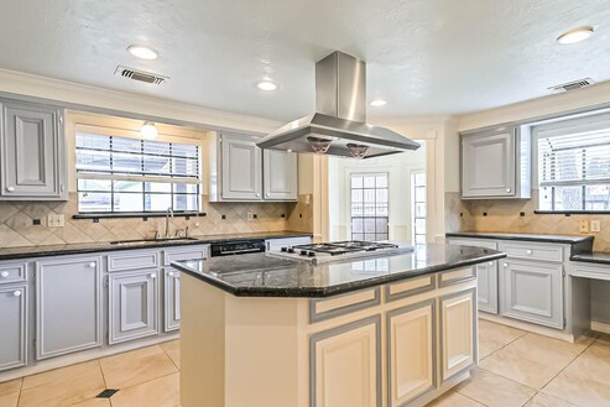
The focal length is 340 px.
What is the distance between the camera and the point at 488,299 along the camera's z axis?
12.0 ft

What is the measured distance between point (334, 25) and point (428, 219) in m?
2.75

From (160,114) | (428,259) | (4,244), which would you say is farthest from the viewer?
(160,114)

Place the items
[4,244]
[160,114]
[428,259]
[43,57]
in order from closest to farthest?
1. [428,259]
2. [43,57]
3. [4,244]
4. [160,114]

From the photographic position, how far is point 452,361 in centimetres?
222

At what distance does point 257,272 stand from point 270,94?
2110 millimetres

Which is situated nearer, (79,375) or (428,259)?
(428,259)

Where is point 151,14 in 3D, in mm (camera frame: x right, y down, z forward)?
(-862, -1072, 2003)

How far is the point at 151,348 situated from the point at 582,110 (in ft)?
15.4

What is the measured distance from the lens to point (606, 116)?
10.7 feet

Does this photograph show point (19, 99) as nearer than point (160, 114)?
Yes

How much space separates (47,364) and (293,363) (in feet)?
7.92

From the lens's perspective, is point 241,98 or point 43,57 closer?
point 43,57

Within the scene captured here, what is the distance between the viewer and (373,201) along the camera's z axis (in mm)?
5466

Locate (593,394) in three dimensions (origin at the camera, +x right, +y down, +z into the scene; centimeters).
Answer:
(193, 127, 218)

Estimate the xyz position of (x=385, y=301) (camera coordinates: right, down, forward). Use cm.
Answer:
(44, 53, 182)

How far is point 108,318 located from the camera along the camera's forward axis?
3037mm

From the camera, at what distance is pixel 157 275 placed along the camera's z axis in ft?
10.8

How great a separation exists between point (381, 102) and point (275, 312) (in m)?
2.70

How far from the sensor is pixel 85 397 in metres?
2.39

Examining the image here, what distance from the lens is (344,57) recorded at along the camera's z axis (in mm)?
2447

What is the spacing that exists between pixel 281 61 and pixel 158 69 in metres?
1.00

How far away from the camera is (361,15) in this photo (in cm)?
196
